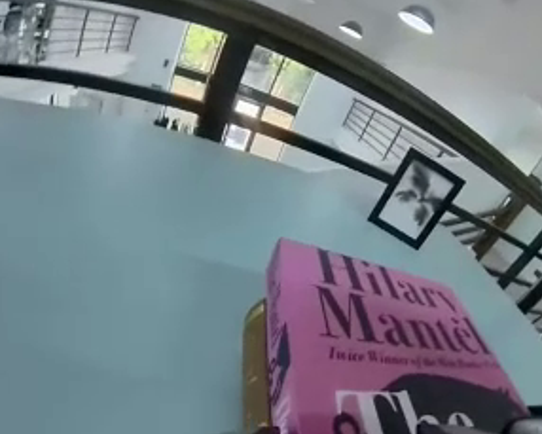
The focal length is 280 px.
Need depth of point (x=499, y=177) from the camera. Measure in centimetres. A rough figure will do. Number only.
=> 76
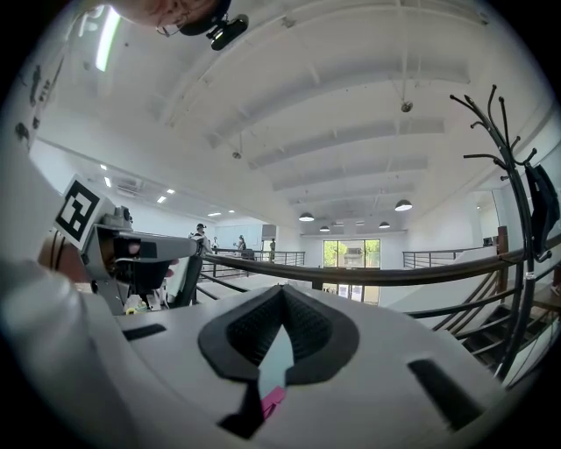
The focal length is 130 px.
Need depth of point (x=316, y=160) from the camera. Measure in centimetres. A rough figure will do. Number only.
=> 369
